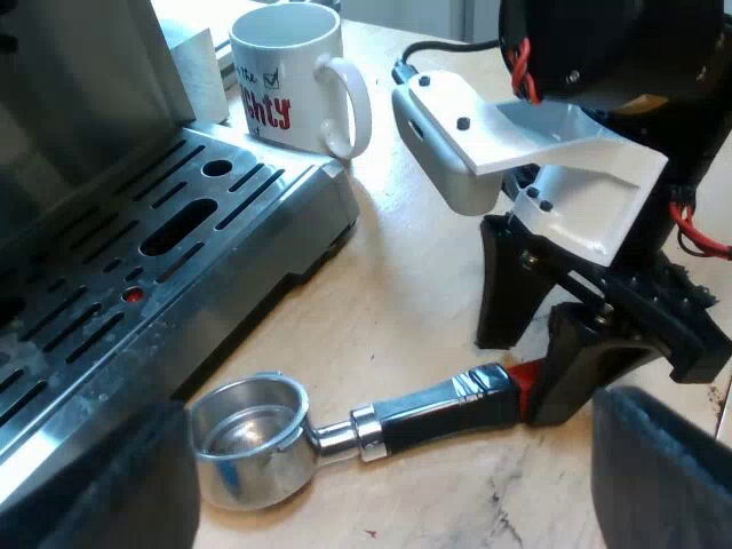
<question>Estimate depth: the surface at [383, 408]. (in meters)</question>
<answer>0.336</answer>
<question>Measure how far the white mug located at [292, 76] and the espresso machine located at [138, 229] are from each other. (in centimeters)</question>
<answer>16.6</answer>
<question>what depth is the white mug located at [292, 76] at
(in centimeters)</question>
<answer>48.7</answer>
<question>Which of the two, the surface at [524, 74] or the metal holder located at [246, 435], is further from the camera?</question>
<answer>metal holder located at [246, 435]</answer>
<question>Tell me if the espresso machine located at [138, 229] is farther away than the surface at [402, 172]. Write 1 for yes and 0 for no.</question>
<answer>0</answer>
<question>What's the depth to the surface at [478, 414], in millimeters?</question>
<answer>338</answer>
